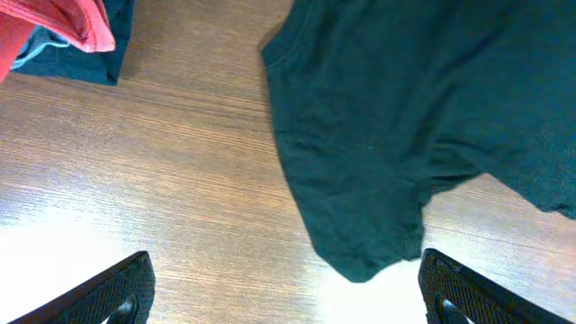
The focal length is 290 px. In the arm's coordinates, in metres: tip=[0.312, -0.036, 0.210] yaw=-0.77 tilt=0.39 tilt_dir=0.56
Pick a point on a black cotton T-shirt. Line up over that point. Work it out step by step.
Black cotton T-shirt: at (423, 86)
Going straight down, the gripper lands at: (268, 177)
Gap right in the picture ≈ 0.170 m
Gap up in the picture ≈ 0.101 m
Picture right, in the arm's axes = (cos(yaw), sin(yaw)) = (cos(-0.77), sin(-0.77)) = (0.718, -0.696)
Picture up, in the arm's axes = (-sin(yaw), cos(yaw)) = (0.696, 0.718)
Move = gap right · picture right + gap up · picture up = 0.170 · (0.718, -0.696) + 0.101 · (0.696, 0.718) = (0.192, -0.046) m
New position = tip + move = (0.312, -0.036) + (0.192, -0.046) = (0.504, -0.082) m
Distance to move = √(0.192² + (-0.046)²) = 0.197 m
Lined up already (within 0.02 m)? 0.197 ≥ 0.02, so no
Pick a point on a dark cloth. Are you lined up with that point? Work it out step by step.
Dark cloth: at (68, 63)
Going straight down, the gripper lands at: (268, 177)
Gap right in the picture ≈ -0.170 m
Gap up in the picture ≈ 0.104 m
Picture right, in the arm's axes = (cos(yaw), sin(yaw)) = (cos(-0.77), sin(-0.77)) = (0.718, -0.696)
Picture up, in the arm's axes = (-sin(yaw), cos(yaw)) = (0.696, 0.718)
Move = gap right · picture right + gap up · picture up = -0.170 · (0.718, -0.696) + 0.104 · (0.696, 0.718) = (-0.050, 0.193) m
New position = tip + move = (0.312, -0.036) + (-0.050, 0.193) = (0.262, 0.157) m
Distance to move = √((-0.050)² + 0.193²) = 0.199 m
Lined up (within 0.02 m)? 0.199 ≥ 0.02, so no
